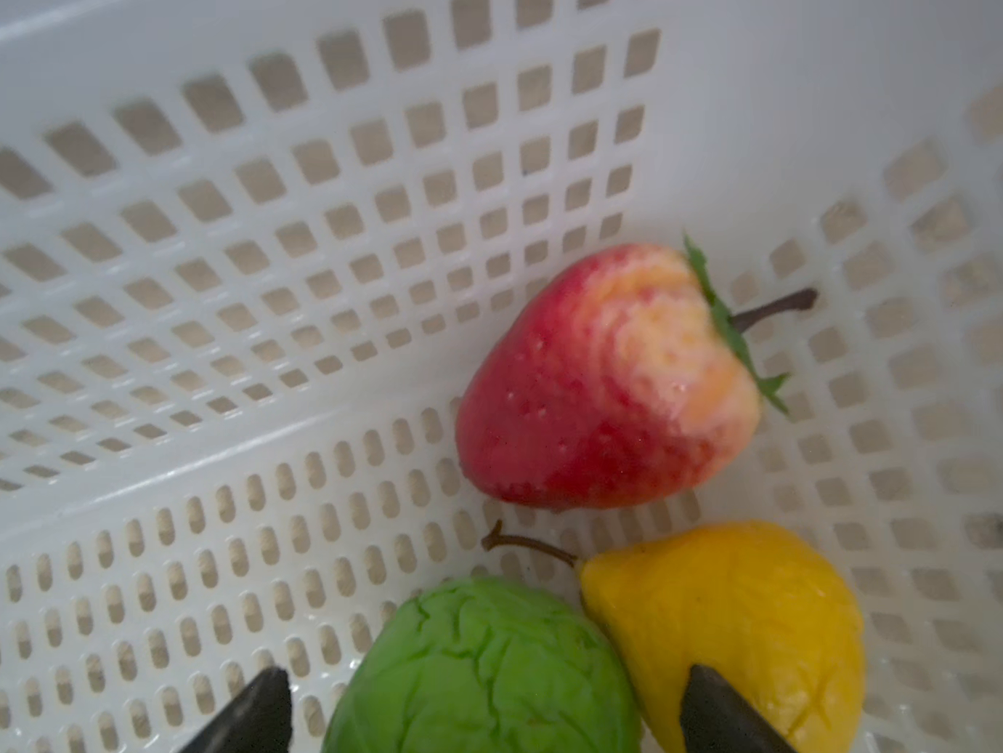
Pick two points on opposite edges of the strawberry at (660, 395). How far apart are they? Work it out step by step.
Physical span ≈ 5.8 cm
Opposite edges: (506, 333), (753, 433)
Span in pixels = √((753 − 506)² + (433 − 333)²) = 266 px
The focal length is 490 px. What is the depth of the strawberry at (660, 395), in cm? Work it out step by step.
Distance from the camera = focal length × physical span ÷ span in pixels = 490 × 5.8 ÷ 266 = 10.7 cm
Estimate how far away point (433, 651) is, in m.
0.100
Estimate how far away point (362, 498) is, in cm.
15.2
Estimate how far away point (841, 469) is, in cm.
11.9
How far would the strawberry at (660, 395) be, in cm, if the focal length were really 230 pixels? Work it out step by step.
Distance from the camera = focal length × physical span ÷ span in pixels = 230 × 5.8 ÷ 266 = 5.0 cm
